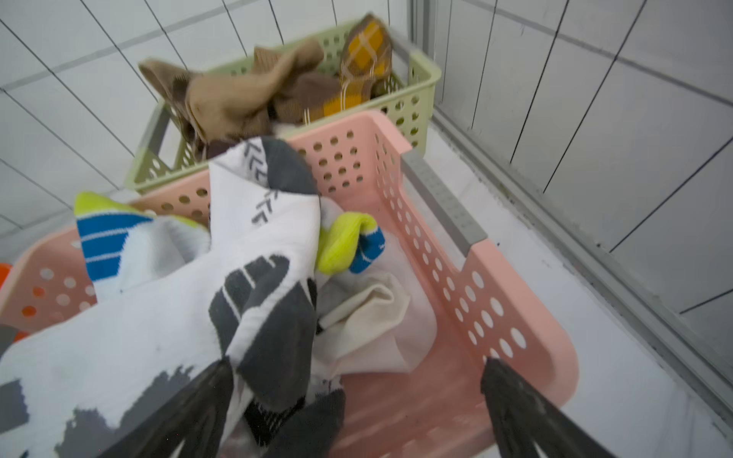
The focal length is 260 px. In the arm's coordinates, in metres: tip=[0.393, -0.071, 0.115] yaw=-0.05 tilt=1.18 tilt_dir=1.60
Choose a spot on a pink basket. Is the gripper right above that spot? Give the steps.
Pink basket: pixel (418, 414)
Where the gripper would land: (382, 411)
Offset right in the picture ≈ 0.022 m
Offset up in the picture ≈ -0.002 m
Picture right, in the arm's axes = (cos(yaw), sin(yaw)) = (cos(-0.05), sin(-0.05)) = (0.999, -0.050)
Picture up, in the arm's axes = (-sin(yaw), cos(yaw)) = (0.050, 0.999)
Move = offset right × picture right + offset up × picture up = 0.022 × (0.999, -0.050) + (-0.002) × (0.050, 0.999) = (0.022, -0.003) m
Goal = tip + move = (0.393, -0.071) + (0.022, -0.003) = (0.415, -0.074) m
Length of the move = √(0.022² + (-0.003)²) = 0.022 m
Lined up (within 0.02 m)? 0.022 ≥ 0.02, so no
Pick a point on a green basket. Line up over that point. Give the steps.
Green basket: pixel (406, 105)
Where the gripper would land: (382, 411)
Offset right in the picture ≈ 0.042 m
Offset up in the picture ≈ 0.204 m
Picture right, in the arm's axes = (cos(yaw), sin(yaw)) = (cos(-0.05), sin(-0.05)) = (0.999, -0.050)
Picture up, in the arm's axes = (-sin(yaw), cos(yaw)) = (0.050, 0.999)
Move = offset right × picture right + offset up × picture up = 0.042 × (0.999, -0.050) + 0.204 × (0.050, 0.999) = (0.052, 0.202) m
Goal = tip + move = (0.393, -0.071) + (0.052, 0.202) = (0.445, 0.131) m
Length of the move = √(0.052² + 0.202²) = 0.209 m
Already lined up (within 0.02 m)? 0.209 ≥ 0.02, so no
